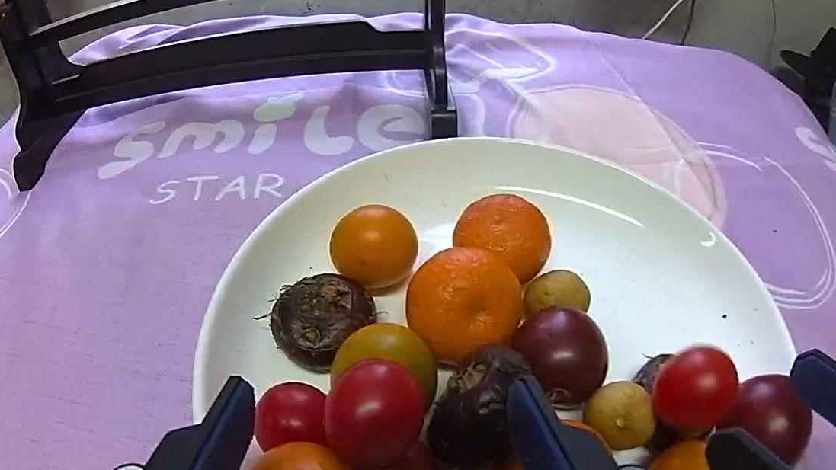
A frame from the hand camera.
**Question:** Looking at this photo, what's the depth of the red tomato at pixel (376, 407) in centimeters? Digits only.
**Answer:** 12.0

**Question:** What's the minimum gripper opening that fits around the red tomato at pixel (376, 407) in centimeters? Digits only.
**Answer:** 2.7

